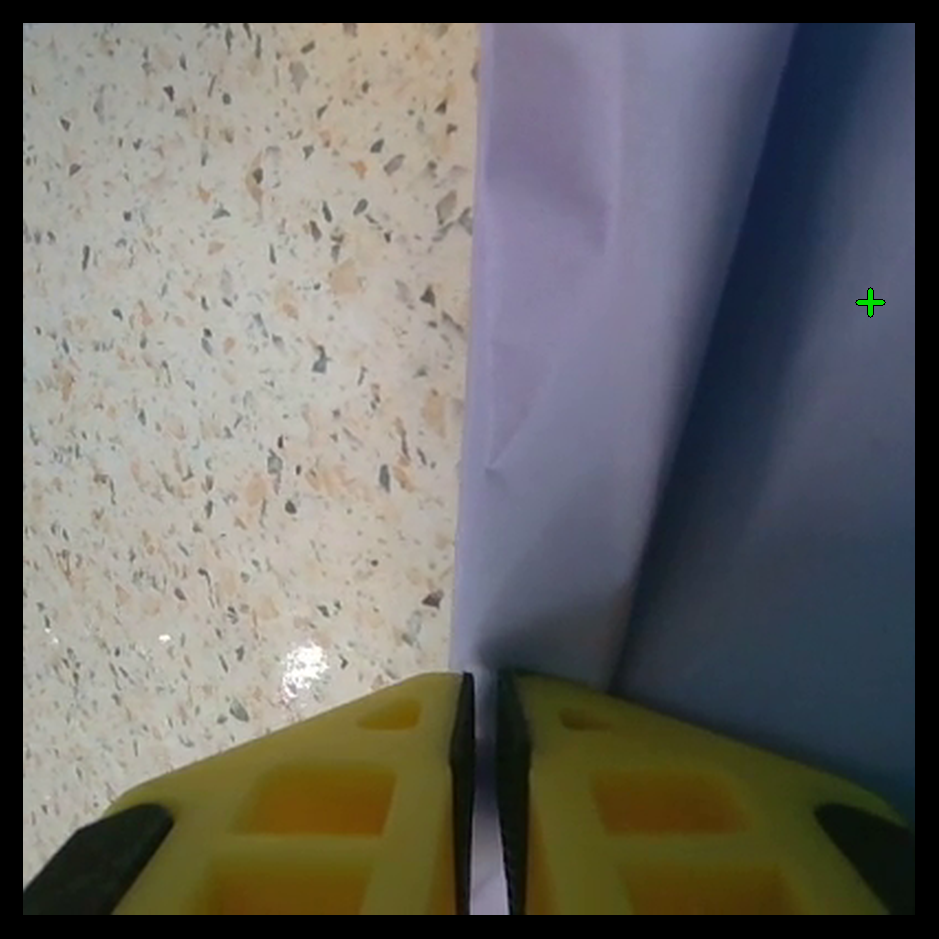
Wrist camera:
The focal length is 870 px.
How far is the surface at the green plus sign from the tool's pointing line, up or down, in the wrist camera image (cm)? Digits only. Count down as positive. -5
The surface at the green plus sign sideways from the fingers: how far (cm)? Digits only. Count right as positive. 3
